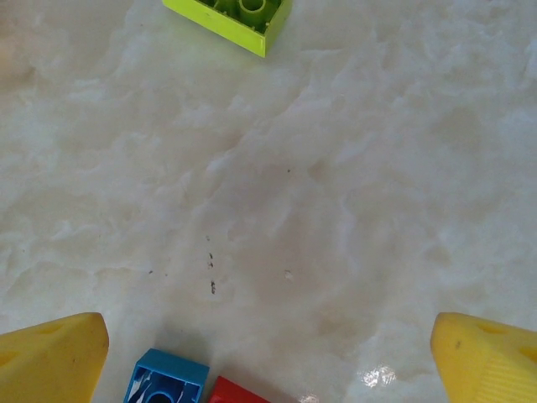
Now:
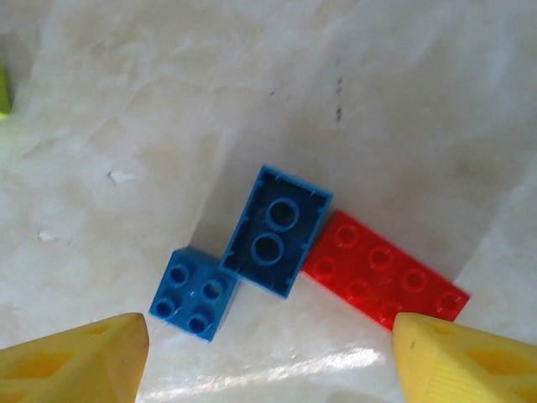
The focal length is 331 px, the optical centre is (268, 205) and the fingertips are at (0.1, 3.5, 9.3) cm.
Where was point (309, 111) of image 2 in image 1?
[185, 285]
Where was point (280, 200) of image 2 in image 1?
[156, 393]
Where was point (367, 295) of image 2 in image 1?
out of view
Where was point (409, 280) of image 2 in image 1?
out of view
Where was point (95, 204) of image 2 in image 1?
out of view
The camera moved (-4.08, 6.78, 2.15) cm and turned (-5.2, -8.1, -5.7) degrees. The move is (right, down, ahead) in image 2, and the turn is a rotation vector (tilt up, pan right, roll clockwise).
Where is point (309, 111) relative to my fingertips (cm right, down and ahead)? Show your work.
Same point in image 1: (185, 285)
Lens distortion: small
With the camera's turn undone = (185, 285) rotated by (5.2, 8.1, 5.7) degrees = (229, 246)
Parallax in y = 246 - 111 = 135 px
Pixels from centre = 246 - 205 = 41 px
Depth = (focal length * move down - pixels from centre * move ahead) / parallax = (331 * 6.78 - 41 * 2.15) / 135 = (2244.18 - 88.15) / 135 = 2156.03 / 135 = 16.0 cm
Right of the camera = (x - centre x) * depth / focal length = (309 - 268) * 16.0 / 331 = 2.0 cm
Down from the camera = (y - centre y) * depth / focal length = (111 - 205) * 16.0 / 331 = -4.5 cm
Offset = (right, down, depth) - fingertips = (2.0, -4.5, 16.0) - (0.1, 3.5, 9.3) = (1.9, -8.0, 6.7) cm
Between the fingers? no
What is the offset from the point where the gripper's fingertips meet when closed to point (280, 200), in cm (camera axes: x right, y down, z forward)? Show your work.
Same point in image 1: (156, 393)
Lens distortion: small
With the camera's turn undone = (156, 393) rotated by (5.2, 8.1, 5.7) degrees = (195, 340)
Parallax in y = 340 - 200 = 140 px
Pixels from centre = 340 - 205 = 135 px
Depth = (focal length * move down - pixels from centre * move ahead) / parallax = (331 * 6.78 - 135 * 2.15) / 140 = (2244.18 - 290.25) / 140 = 1953.93 / 140 = 14.0 cm
Right of the camera = (x - centre x) * depth / focal length = (280 - 268) * 14.0 / 331 = 0.5 cm
Down from the camera = (y - centre y) * depth / focal length = (200 - 205) * 14.0 / 331 = -0.2 cm
Offset = (right, down, depth) - fingertips = (0.5, -0.2, 14.0) - (0.1, 3.5, 9.3) = (0.4, -3.7, 4.7) cm
Between the fingers? no
